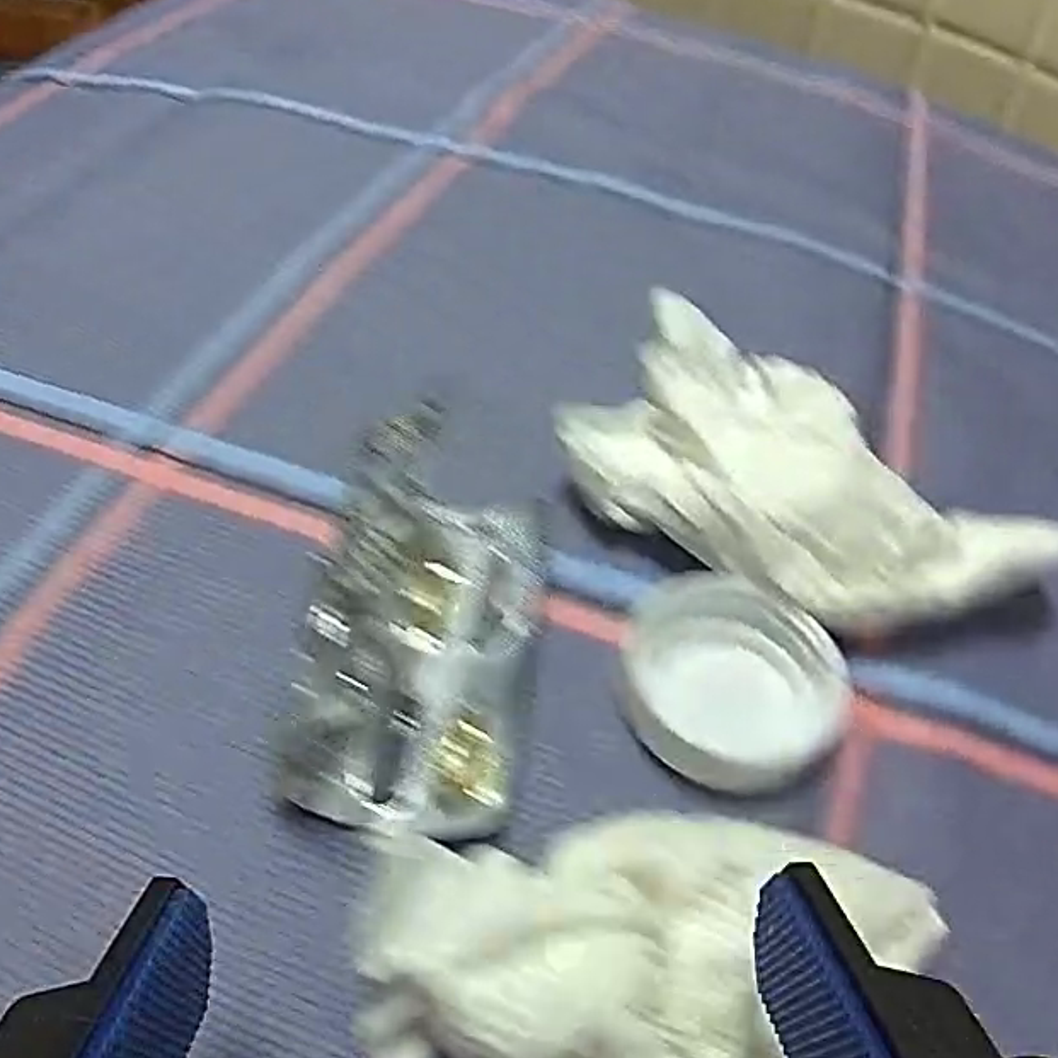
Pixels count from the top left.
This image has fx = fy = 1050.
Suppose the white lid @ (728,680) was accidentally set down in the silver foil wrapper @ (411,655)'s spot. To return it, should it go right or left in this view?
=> right
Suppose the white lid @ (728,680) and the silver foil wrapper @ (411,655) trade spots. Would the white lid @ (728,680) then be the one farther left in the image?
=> yes
